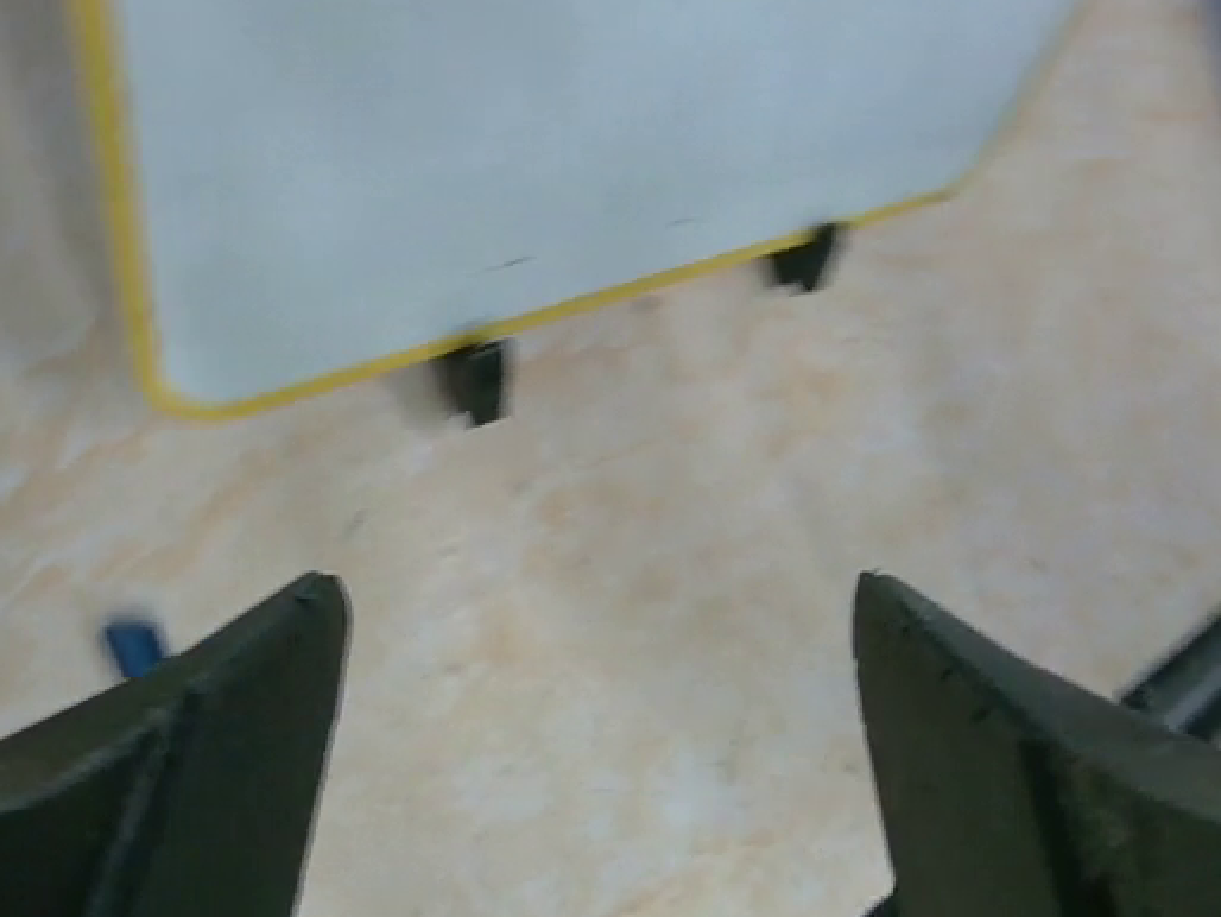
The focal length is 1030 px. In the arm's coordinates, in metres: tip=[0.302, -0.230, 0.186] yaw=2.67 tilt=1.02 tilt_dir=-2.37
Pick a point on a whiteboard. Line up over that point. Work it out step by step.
Whiteboard: pixel (464, 110)
Going straight down, the gripper lands at: (313, 567)
Error right in the image ≈ 0.012 m
Error up in the image ≈ 0.111 m
Image right, in the arm's axes = (cos(yaw), sin(yaw)) = (cos(2.67), sin(2.67)) = (-0.891, 0.454)
Image up, in the arm's axes = (-sin(yaw), cos(yaw)) = (-0.454, -0.891)
Move = error right × image right + error up × image up = 0.012 × (-0.891, 0.454) + 0.111 × (-0.454, -0.891) = (-0.061, -0.093) m
Target = tip + move = (0.302, -0.230) + (-0.061, -0.093) = (0.241, -0.323) m
Length of the move = √((-0.061)² + (-0.093)²) = 0.111 m
Lined up already (within 0.02 m)? 0.111 ≥ 0.02, so no
